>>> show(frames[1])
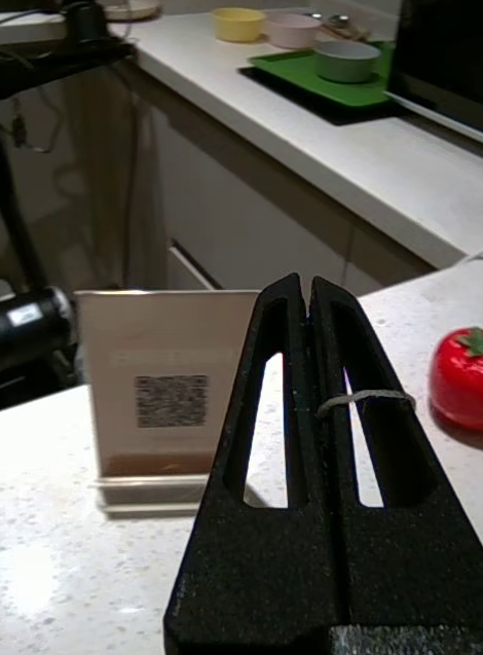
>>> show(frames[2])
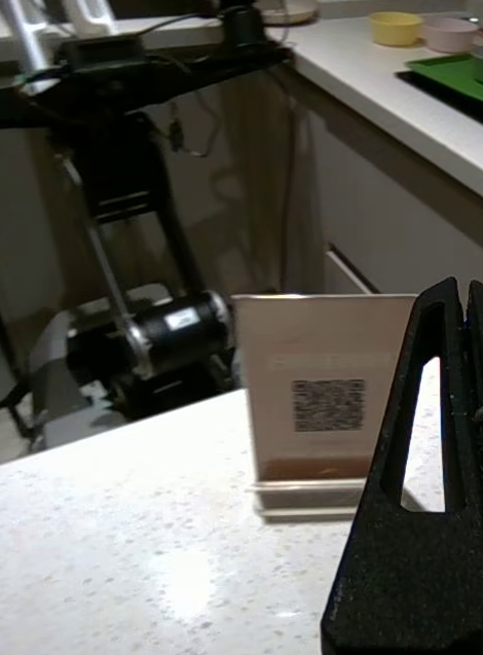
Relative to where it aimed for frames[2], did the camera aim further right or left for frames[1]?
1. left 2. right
2
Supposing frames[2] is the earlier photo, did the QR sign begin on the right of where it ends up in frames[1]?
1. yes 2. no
1
